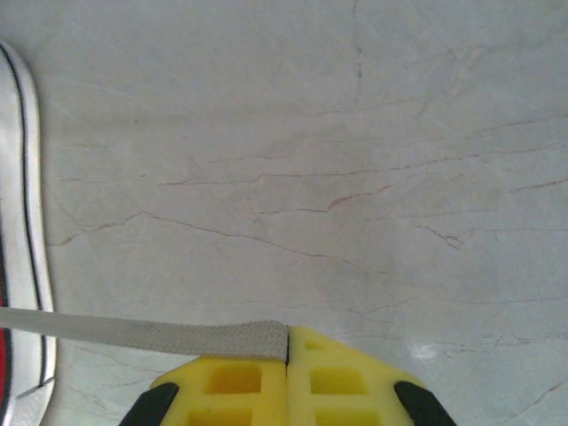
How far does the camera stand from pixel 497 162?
5.61 inches

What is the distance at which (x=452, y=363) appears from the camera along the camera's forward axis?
15.6 cm

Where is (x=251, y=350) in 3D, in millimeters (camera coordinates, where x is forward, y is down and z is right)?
(77, 30, -6)

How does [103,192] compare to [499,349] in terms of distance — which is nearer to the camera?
[499,349]

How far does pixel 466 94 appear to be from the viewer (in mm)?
141

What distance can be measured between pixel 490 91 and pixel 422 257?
7.3cm

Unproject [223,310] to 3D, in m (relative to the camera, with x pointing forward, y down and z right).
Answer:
(0.171, 0.047, -0.028)

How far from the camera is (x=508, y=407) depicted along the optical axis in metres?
0.154

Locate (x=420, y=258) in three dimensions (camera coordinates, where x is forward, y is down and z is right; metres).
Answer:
(0.152, 0.020, 0.062)

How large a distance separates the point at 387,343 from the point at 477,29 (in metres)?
0.138

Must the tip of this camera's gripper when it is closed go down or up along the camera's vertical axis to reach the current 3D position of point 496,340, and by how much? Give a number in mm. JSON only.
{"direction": "down", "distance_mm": 20}

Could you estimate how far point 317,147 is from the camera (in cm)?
15.4

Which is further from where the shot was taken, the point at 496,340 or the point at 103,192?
the point at 103,192

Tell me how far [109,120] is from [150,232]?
58 millimetres

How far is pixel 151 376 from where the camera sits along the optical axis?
0.182 metres

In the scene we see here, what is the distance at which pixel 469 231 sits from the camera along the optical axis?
0.484 ft

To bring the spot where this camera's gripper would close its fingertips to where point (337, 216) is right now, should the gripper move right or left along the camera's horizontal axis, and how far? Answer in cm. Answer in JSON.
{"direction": "right", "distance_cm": 2.4}

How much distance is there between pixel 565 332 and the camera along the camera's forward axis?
0.147 m

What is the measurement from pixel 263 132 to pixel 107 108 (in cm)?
7.8

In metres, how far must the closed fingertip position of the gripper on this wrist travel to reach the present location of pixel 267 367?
0.024

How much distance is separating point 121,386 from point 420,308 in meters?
0.160

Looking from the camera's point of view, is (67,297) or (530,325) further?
(67,297)

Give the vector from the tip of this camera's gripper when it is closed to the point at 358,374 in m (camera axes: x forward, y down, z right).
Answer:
(-0.024, -0.003, 0.014)

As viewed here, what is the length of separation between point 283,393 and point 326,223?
10.2cm

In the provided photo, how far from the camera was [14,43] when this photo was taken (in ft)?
0.560
